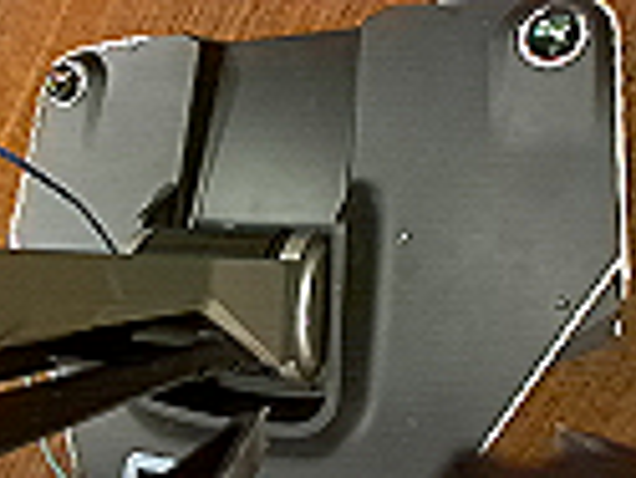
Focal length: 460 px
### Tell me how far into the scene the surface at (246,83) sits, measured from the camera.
Depth: 54 centimeters.

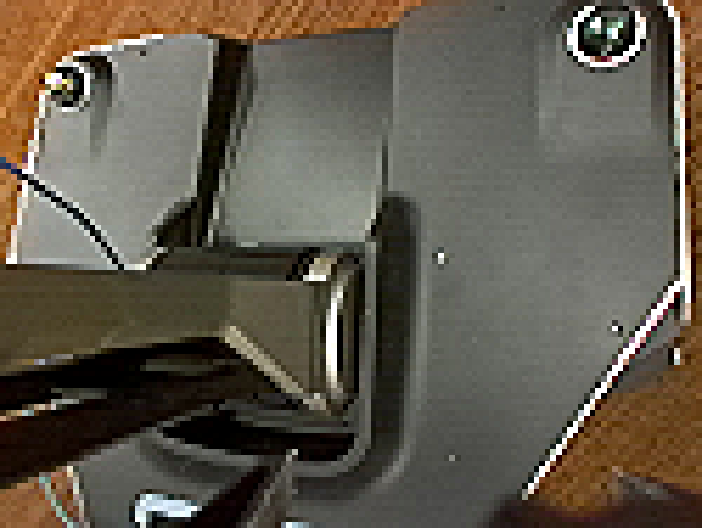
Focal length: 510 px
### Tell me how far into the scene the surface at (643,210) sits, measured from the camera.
Depth: 37 centimeters.

